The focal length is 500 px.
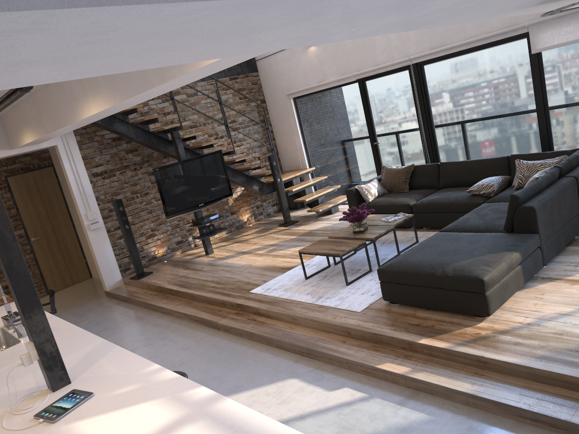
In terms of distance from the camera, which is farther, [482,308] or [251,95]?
[251,95]

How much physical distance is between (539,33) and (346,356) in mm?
4445

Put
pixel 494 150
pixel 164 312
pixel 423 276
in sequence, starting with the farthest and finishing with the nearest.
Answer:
pixel 494 150
pixel 164 312
pixel 423 276

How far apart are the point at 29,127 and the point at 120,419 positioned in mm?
4718

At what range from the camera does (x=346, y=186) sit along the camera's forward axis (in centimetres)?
884

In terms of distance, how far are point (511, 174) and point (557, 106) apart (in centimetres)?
96

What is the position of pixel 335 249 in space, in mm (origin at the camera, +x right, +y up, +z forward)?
(480, -258, 5218)

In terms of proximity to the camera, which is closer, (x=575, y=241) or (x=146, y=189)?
(x=575, y=241)

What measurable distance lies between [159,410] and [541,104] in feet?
18.8

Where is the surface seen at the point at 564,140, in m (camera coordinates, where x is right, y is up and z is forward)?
(3.31, 1.01, 6.04)

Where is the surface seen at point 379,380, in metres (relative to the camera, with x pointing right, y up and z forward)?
(0.66, -1.15, 3.70)

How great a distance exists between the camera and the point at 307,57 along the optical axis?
843 cm

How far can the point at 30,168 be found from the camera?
8465mm

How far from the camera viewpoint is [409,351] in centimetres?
378

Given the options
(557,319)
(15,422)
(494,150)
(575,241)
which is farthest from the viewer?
(494,150)

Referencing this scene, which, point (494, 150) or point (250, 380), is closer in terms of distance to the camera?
point (250, 380)

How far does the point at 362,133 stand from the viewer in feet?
26.9

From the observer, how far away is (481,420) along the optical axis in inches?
119

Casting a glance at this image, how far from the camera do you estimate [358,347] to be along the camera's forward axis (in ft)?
13.2

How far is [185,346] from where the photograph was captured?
16.9ft

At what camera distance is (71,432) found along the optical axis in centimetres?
225

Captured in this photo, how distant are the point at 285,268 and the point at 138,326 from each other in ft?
6.25

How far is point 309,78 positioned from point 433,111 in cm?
237
